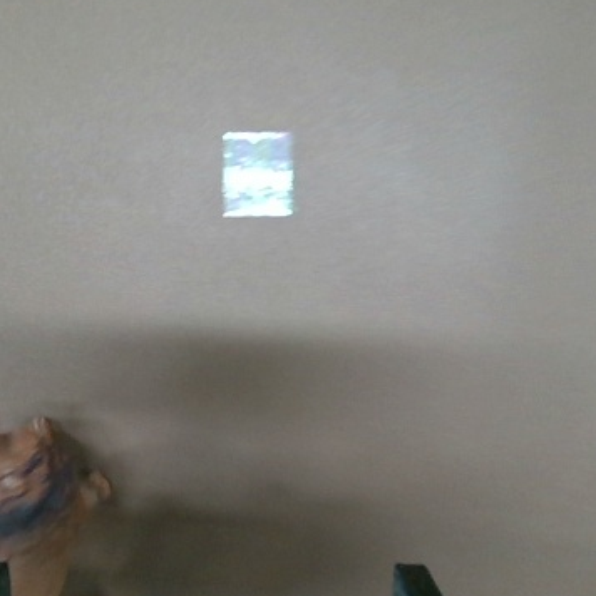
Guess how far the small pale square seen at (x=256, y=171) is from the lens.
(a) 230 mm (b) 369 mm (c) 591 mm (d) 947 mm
a
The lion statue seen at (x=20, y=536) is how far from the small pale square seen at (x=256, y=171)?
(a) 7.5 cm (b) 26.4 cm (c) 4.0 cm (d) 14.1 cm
d
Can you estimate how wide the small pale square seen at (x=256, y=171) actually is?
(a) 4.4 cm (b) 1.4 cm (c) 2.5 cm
c
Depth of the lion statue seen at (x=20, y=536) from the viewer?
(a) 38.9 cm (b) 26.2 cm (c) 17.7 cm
c
